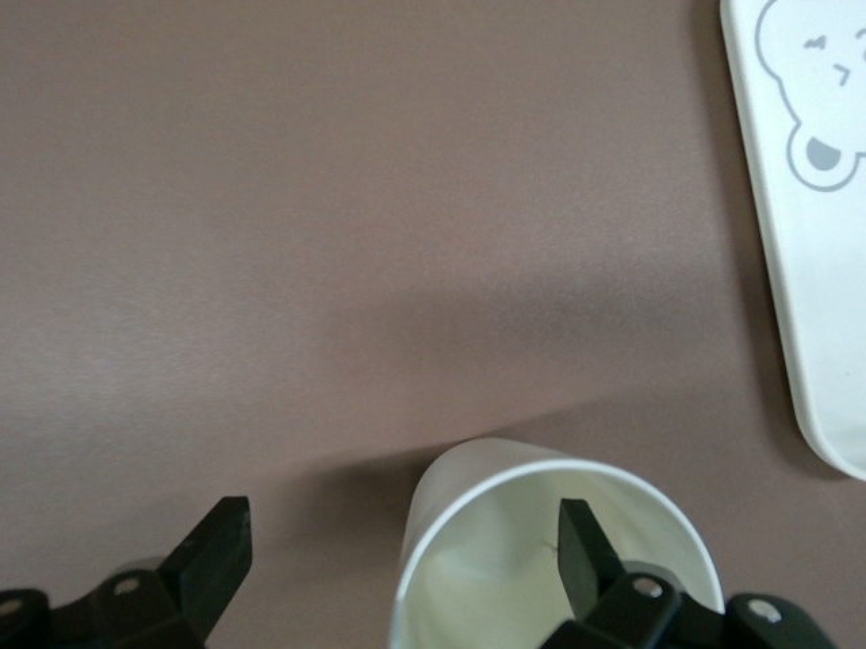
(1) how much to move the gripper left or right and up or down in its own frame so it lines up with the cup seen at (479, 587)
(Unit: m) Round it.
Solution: Move the gripper 0.03 m to the right and 0.04 m down.
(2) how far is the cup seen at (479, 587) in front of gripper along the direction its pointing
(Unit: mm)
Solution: 28 mm ahead.
